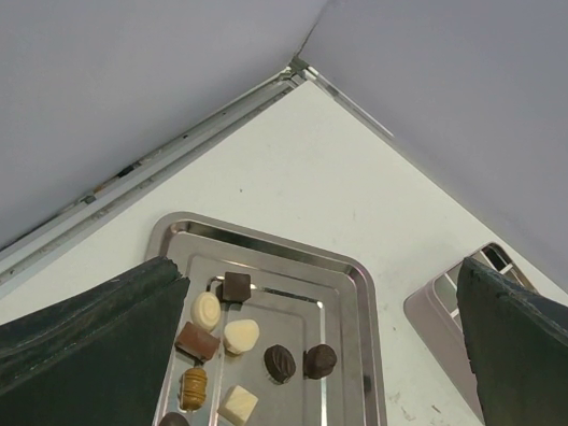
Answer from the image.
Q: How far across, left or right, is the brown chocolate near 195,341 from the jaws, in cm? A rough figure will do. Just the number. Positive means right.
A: -11
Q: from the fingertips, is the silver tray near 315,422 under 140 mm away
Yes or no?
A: no
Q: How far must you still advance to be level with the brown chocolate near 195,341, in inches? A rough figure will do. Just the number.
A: 3
